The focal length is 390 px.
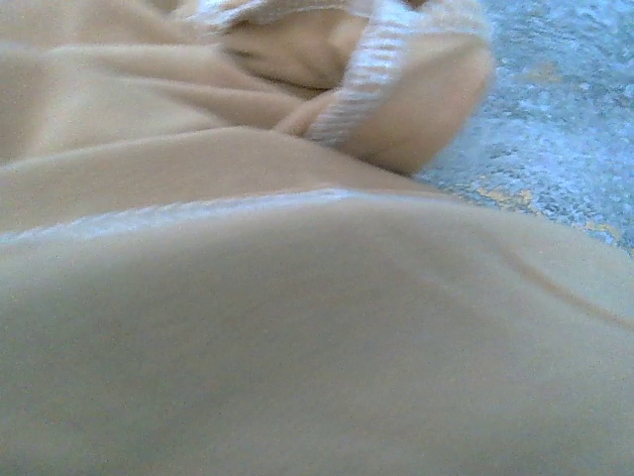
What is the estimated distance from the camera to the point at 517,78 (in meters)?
0.111

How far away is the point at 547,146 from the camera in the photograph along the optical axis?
0.110m

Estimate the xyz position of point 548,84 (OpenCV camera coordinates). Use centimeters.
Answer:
(6.6, -4.4, 11.0)

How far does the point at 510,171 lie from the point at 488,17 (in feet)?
0.147

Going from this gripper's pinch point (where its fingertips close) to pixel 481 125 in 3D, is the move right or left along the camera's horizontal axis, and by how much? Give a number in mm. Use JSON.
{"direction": "right", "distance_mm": 47}

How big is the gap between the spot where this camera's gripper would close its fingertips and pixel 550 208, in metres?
0.081

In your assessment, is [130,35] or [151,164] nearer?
[151,164]

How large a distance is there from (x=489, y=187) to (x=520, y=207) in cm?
1.0

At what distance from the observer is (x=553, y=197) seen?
0.111 m

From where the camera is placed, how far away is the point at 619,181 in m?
0.108

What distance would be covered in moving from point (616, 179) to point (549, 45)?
0.043 meters

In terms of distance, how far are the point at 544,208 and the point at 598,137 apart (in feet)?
0.081

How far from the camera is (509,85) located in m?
0.111

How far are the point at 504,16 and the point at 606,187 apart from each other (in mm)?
57

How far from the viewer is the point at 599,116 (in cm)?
10.8

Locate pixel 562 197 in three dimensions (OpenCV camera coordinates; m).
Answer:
(0.070, -0.012, 0.110)

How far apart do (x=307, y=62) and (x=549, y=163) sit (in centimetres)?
7.7

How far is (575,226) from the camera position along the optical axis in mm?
109

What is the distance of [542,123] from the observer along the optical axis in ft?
0.362

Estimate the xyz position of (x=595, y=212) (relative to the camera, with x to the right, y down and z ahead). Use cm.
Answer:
(7.9, -0.7, 10.9)

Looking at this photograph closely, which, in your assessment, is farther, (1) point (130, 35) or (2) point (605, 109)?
(1) point (130, 35)

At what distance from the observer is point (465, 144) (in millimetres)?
113

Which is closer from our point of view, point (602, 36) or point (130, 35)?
point (602, 36)

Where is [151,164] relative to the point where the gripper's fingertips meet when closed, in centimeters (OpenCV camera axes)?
(-4.6, -5.5, 0.9)
